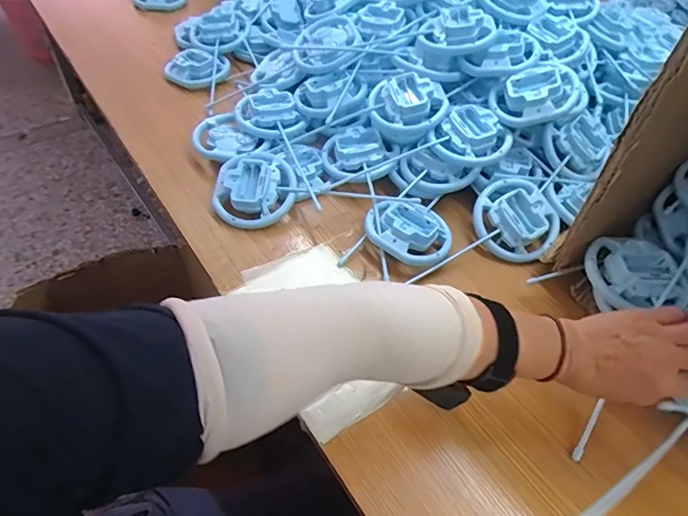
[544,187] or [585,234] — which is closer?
[585,234]

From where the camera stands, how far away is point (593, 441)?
40.4cm

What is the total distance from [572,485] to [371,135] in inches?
18.30

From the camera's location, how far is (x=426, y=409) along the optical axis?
0.411 metres

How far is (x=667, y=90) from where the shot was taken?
347 mm

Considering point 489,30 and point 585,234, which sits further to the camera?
point 489,30

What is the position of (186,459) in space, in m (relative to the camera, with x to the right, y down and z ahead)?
(-0.079, 0.100, 0.223)

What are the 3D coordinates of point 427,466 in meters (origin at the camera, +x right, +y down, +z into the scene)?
(0.072, 0.179, 0.385)

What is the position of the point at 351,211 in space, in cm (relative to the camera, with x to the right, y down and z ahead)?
(1.0, -6.1, 58.9)

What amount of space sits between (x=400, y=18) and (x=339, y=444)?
600mm

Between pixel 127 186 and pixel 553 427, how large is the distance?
6.523ft

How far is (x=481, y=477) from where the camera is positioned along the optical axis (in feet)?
1.259

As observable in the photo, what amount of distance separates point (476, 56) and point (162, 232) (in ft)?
4.789

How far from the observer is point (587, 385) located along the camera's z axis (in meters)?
0.370

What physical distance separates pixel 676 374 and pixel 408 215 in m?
0.303

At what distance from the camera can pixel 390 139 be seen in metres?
0.613

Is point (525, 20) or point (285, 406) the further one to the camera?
point (525, 20)

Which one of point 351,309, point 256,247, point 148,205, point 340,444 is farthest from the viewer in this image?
point 148,205

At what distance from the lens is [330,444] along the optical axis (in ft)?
1.297

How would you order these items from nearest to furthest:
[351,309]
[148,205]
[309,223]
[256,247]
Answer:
1. [351,309]
2. [256,247]
3. [309,223]
4. [148,205]

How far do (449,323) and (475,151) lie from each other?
0.318 meters

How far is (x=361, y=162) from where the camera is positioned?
59.7 cm

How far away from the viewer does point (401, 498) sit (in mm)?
372
